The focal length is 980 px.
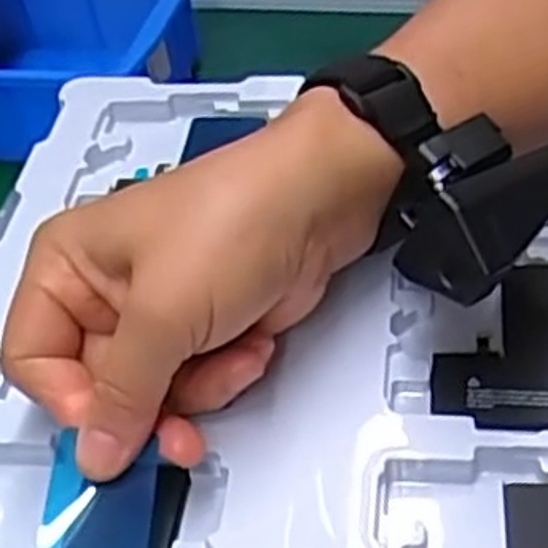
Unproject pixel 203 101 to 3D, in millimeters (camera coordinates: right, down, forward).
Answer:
(-33, -80, 468)

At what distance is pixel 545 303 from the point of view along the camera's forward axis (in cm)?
35.5

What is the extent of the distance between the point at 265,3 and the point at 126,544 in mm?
468

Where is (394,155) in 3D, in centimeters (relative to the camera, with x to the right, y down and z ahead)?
(3.9, -3.8, 31.6)

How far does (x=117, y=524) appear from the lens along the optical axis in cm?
29.7

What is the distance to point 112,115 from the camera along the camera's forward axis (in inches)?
18.48

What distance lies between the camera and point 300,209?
29.4cm

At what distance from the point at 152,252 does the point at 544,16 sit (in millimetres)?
168

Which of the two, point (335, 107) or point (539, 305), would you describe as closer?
point (335, 107)

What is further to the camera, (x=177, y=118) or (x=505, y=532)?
(x=177, y=118)

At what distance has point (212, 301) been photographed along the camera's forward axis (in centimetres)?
28.2

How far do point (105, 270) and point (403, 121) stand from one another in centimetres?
10.6

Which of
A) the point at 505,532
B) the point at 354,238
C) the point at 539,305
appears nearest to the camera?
the point at 505,532

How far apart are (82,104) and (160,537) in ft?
0.799

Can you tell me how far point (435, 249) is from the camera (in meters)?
0.297

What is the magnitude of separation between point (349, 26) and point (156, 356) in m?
0.443

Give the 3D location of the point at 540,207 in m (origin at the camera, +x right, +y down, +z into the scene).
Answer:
(0.084, -0.021, 0.308)

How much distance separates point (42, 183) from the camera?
431mm

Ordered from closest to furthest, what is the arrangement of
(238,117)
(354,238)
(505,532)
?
(505,532), (354,238), (238,117)

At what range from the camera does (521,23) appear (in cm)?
34.5

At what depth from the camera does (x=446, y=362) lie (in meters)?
0.339

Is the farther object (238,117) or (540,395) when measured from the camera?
(238,117)

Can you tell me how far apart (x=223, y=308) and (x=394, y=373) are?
0.263 feet
